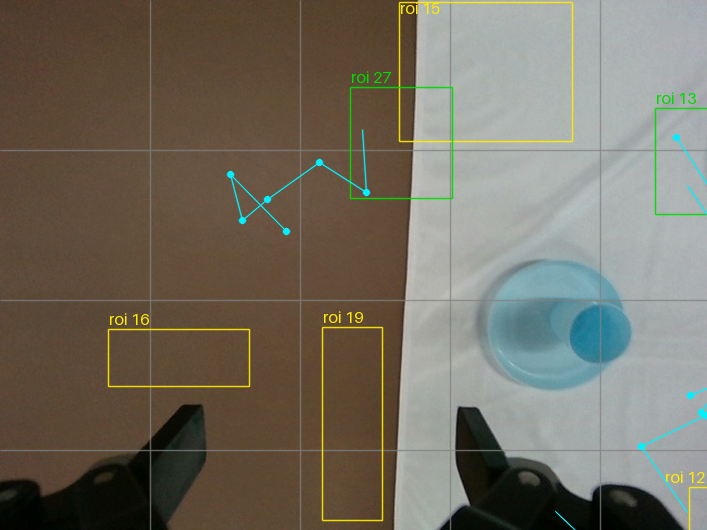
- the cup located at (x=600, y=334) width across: 10 cm
